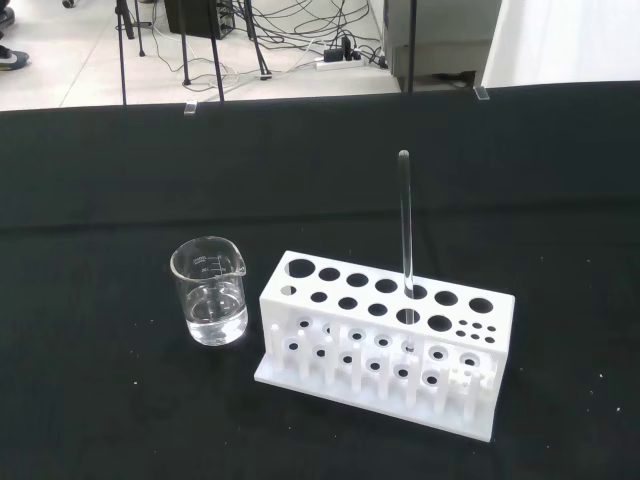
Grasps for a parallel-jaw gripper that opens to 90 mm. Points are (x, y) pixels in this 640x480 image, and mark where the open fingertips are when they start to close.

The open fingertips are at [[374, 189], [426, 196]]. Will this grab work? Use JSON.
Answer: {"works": true}

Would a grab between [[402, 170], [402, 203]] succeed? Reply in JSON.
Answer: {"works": true}

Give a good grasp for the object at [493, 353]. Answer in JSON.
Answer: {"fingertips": [[387, 195], [397, 175]]}

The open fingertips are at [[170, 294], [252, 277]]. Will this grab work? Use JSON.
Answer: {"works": true}

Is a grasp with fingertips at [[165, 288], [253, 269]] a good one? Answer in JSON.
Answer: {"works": true}

